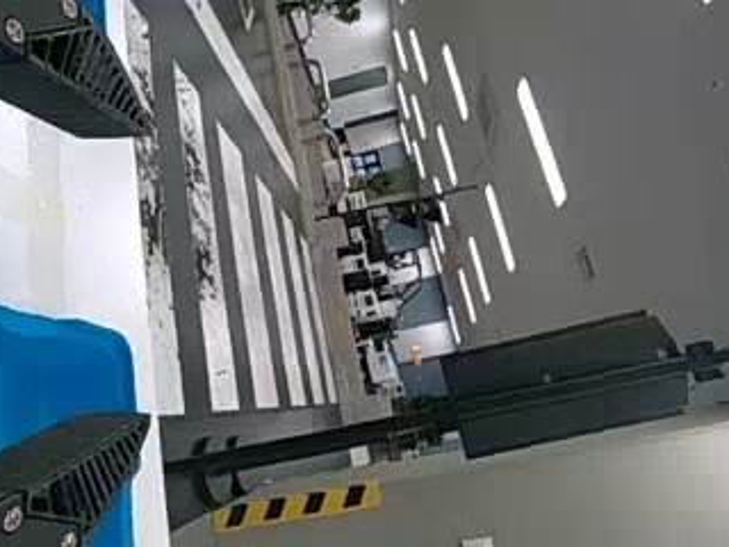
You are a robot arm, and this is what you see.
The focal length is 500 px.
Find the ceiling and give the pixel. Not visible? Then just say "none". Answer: (636, 149)
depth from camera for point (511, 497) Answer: 2.18 m
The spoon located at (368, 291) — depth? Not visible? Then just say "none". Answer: none
